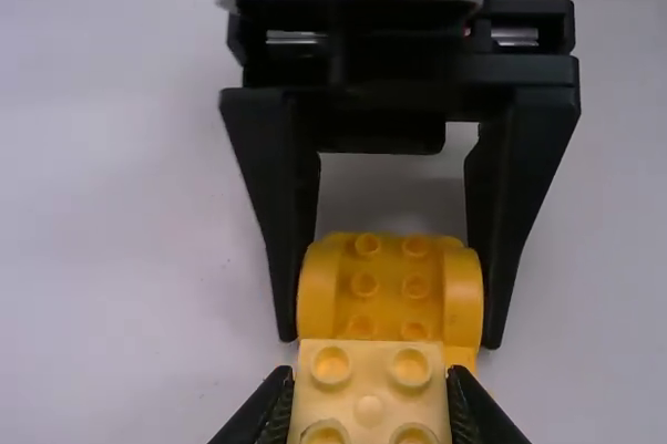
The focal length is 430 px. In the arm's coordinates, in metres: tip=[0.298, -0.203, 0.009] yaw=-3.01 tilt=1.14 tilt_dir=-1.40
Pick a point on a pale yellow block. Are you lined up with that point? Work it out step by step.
Pale yellow block: at (370, 412)
Where the gripper would land if lowered straight down: (366, 391)
Gap right in the image ≈ 0.001 m
Gap up in the image ≈ -0.005 m
Image right, in the arm's axes = (cos(yaw), sin(yaw)) = (cos(-3.01), sin(-3.01)) = (-0.991, -0.131)
Image up, in the arm's axes = (-sin(yaw), cos(yaw)) = (0.131, -0.991)
Move = gap right · image right + gap up · image up = 0.001 · (-0.991, -0.131) + (-0.005) · (0.131, -0.991) = (-0.002, 0.005) m
Goal = tip + move = (0.298, -0.203) + (-0.002, 0.005) = (0.296, -0.198) m
Distance to move = √((-0.002)² + 0.005²) = 0.005 m
Lined up (within 0.02 m)? 0.005 < 0.02, so yes
